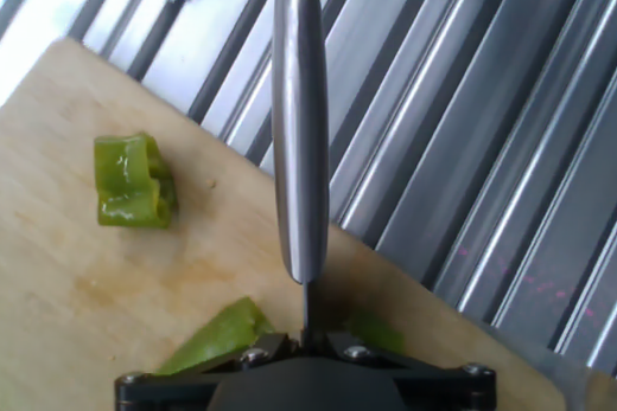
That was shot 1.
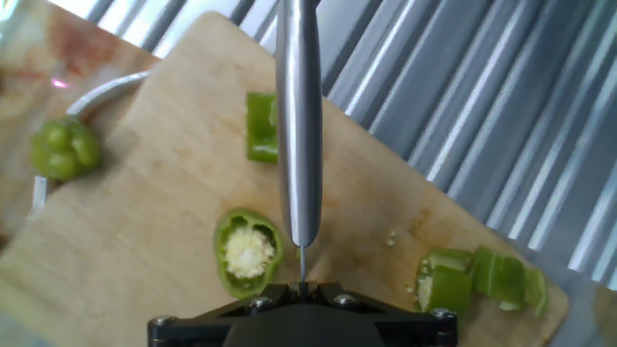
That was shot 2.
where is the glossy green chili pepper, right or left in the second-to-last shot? left
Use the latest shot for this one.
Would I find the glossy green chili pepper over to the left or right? left
